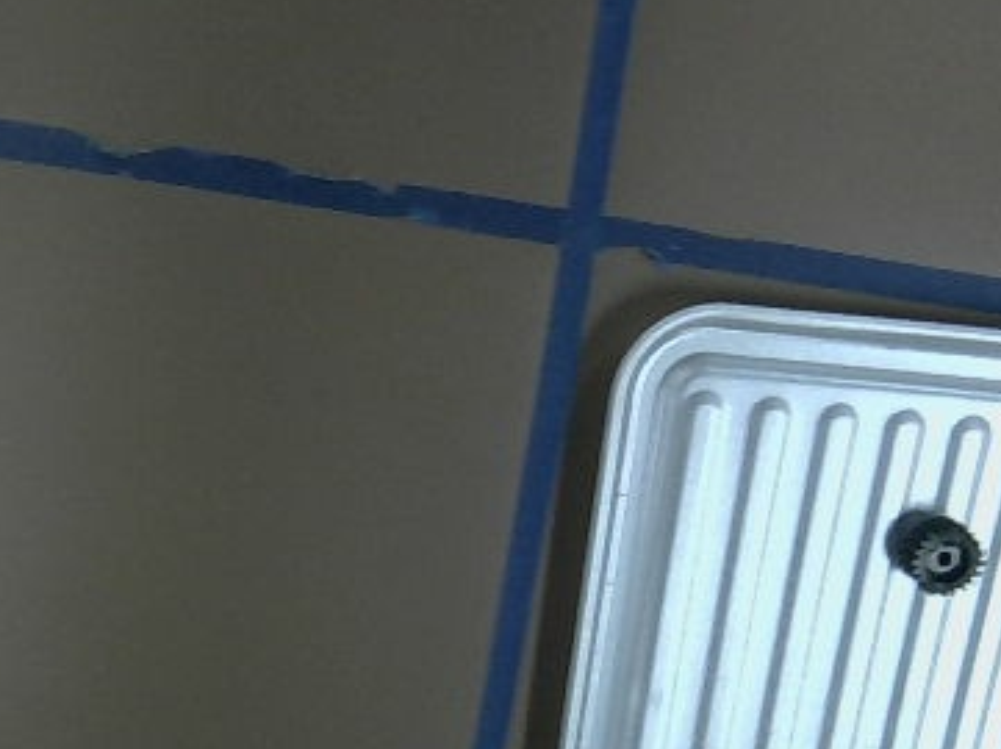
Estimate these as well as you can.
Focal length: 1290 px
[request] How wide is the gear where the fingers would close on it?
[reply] 27 millimeters
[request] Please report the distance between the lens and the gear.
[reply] 379 millimeters
